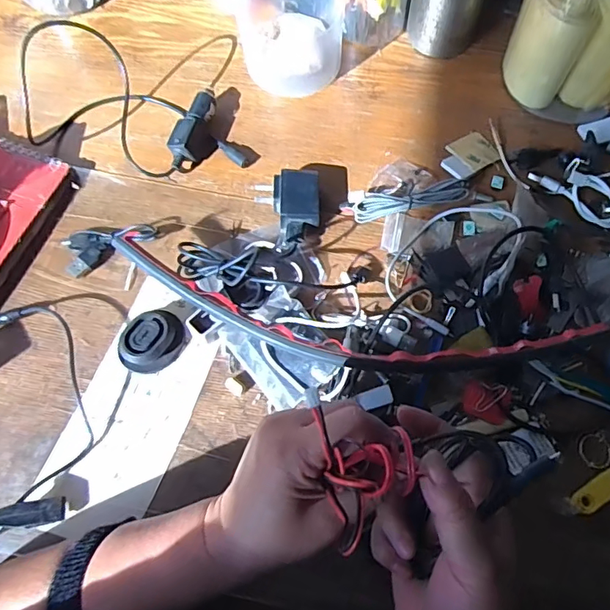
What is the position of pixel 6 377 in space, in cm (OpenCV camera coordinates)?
(-22.3, 5.6, 39.1)

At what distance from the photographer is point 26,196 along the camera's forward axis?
1.430ft

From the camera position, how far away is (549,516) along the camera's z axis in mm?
320

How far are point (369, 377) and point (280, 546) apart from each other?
0.526ft

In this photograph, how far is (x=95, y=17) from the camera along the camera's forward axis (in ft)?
1.743

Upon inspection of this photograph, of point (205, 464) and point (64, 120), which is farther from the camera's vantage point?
point (64, 120)

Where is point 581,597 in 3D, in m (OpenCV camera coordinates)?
(0.181, 0.192, 0.301)

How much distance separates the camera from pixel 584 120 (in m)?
0.461

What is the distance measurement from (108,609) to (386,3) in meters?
0.514

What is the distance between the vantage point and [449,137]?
18.04 inches

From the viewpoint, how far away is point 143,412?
374 millimetres

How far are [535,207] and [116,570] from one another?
395mm

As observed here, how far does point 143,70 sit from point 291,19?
0.150 m

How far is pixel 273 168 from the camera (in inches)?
18.06

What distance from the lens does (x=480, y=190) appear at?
43.3 cm

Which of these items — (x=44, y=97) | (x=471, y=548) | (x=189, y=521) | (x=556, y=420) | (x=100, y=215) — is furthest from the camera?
(x=44, y=97)

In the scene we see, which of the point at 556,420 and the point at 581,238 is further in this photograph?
the point at 581,238

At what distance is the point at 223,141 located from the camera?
0.465 m

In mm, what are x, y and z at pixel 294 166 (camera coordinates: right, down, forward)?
(-8, -125, 458)

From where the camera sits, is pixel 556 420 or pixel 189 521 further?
pixel 556 420

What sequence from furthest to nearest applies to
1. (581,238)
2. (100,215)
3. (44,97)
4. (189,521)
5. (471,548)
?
1. (44,97)
2. (100,215)
3. (581,238)
4. (189,521)
5. (471,548)

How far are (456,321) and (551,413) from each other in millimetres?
99

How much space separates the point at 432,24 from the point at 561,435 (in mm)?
385
